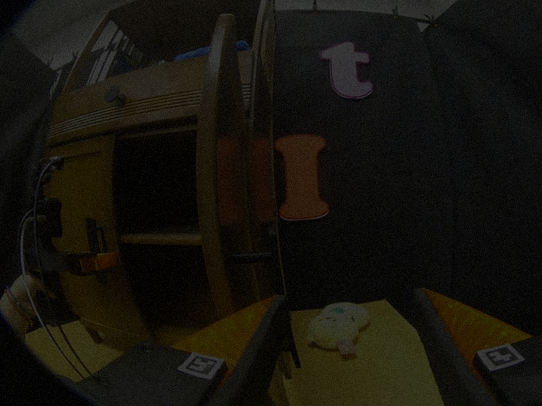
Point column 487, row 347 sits 2 inches from the camera.
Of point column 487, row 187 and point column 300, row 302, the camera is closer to point column 487, row 187.
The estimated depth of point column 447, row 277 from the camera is 30 inches.
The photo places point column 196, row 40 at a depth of 30 inches.
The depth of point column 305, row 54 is 33 inches.
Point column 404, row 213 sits 32 inches from the camera.
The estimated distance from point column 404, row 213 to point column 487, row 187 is 12 inches.
